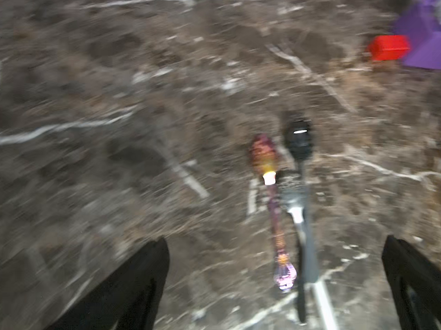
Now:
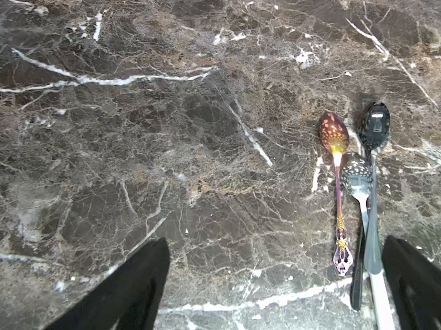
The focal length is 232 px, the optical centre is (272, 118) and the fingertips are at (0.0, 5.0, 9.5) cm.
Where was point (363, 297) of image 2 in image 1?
[308, 308]
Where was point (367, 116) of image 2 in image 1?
[291, 133]
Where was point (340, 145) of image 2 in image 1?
[272, 164]
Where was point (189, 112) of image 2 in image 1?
[112, 157]
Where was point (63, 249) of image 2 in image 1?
out of view
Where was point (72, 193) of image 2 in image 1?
out of view
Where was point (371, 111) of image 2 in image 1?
[293, 128]
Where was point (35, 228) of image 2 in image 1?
out of view
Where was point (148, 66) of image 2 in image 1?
[59, 115]
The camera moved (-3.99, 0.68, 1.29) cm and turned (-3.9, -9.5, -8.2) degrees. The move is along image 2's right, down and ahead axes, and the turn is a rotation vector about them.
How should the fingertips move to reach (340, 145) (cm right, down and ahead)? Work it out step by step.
Match in image 1: (272, 164)
Lens distortion: small
With the camera's turn undone = (272, 164) rotated by (3.9, 9.5, 8.2) degrees = (305, 151)
Shift in x = 305 - 340 = -35 px
Pixels from centre = 305 - 272 = 33 px
Depth = (focal length · move right - pixels from centre · move ahead) / shift = (232 · (-3.99) - 33 · 1.29) / (-35) = (-925.68 - 42.57) / (-35) = -968.25 / (-35) = 27.7 cm
Right of the camera = (x - centre x) · depth / focal length = (340 - 272) · 27.7 / 232 = 8.1 cm
Down from the camera = (y - centre y) · depth / focal length = (145 - 118) · 27.7 / 232 = 3.2 cm
Offset = (right, down, depth) - fingertips = (8.1, 3.2, 27.7) - (0.0, 5.0, 9.5) = (8.1, -1.8, 18.2) cm
Between the fingers? no
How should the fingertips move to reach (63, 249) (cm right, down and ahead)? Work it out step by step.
Match in image 1: out of view, so can't triangulate
Estimated depth ≈ 22.0 cm
Right of the camera ≈ -19.8 cm
Down from the camera ≈ 11.7 cm
Offset = (right, down, depth) - fingertips = (-19.8, 11.7, 22.0) - (0.0, 5.0, 9.5) = (-19.8, 6.7, 12.5) cm
Between the fingers? no
